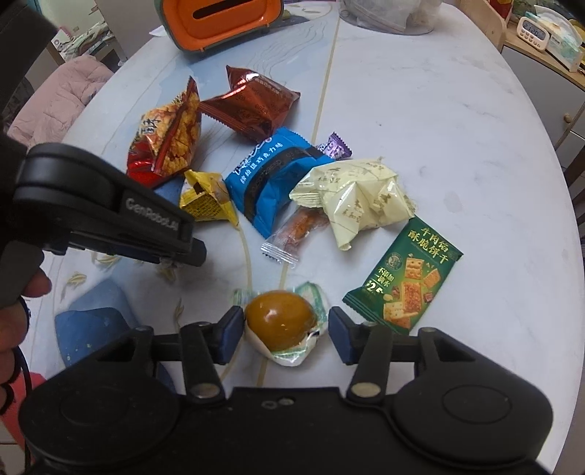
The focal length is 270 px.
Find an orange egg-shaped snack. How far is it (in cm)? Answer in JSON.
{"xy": [281, 317], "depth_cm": 13.8}
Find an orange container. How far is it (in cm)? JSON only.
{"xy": [197, 25], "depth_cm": 29.2}
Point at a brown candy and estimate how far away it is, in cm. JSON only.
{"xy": [256, 106], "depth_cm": 21.5}
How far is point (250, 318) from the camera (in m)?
0.143
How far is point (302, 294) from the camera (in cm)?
15.4
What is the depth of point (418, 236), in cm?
18.3
